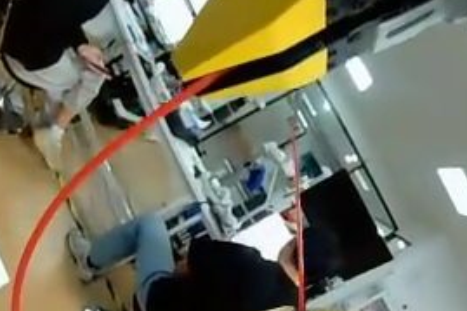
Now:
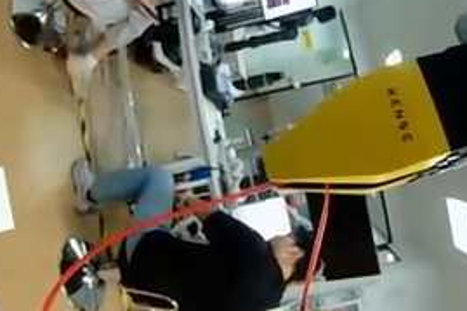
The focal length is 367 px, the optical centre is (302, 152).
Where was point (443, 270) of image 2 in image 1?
[455, 239]
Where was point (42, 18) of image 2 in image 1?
[0, 102]
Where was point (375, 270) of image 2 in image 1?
[388, 258]
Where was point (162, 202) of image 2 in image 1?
[160, 247]
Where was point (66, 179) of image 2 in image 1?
[64, 253]
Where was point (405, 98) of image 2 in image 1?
out of view
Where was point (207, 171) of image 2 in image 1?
[196, 207]
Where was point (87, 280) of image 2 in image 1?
out of view
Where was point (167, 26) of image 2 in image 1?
[121, 80]
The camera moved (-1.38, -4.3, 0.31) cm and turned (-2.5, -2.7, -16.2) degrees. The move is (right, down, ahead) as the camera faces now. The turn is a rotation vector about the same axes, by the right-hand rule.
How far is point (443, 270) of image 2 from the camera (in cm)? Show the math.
Match in image 1: (455, 239)
Lens distortion: too large to triangulate
Depth by eye ≈ 421.1 cm
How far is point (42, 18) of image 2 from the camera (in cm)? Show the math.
Match in image 1: (0, 102)
Lens distortion: too large to triangulate
Depth by eye ≈ 134.5 cm
